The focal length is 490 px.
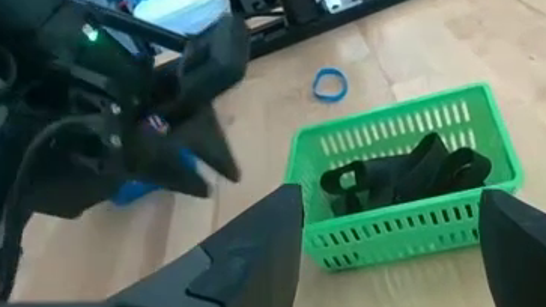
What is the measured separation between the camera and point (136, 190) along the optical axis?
0.517m

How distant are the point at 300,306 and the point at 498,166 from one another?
160 mm

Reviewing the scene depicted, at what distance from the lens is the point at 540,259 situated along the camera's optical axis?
7.4 cm

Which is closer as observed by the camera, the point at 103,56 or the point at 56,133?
the point at 56,133

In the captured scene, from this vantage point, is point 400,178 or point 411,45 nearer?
point 400,178

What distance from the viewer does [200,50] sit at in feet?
0.921

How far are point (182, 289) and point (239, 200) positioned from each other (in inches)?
15.03

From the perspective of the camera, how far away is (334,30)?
2.214ft

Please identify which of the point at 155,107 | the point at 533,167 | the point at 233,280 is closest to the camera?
the point at 233,280

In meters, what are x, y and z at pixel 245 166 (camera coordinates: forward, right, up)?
(0.488, -0.024, -0.012)

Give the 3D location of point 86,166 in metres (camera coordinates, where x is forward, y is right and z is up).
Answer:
(0.247, -0.086, -0.005)

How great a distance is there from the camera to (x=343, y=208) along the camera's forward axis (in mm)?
346

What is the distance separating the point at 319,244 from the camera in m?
0.307

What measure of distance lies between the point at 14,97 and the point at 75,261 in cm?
25.5

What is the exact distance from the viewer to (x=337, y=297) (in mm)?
319

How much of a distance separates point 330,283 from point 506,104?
0.216 meters

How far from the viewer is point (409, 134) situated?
13.76 inches

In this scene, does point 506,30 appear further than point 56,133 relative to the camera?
Yes

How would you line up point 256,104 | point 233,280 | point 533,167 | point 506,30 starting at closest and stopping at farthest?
point 233,280 → point 533,167 → point 506,30 → point 256,104

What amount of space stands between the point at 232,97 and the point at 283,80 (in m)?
0.069

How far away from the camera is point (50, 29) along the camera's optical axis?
263mm

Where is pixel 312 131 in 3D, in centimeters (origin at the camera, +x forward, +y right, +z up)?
(36.2, 3.0, 1.6)

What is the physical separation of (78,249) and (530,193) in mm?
401
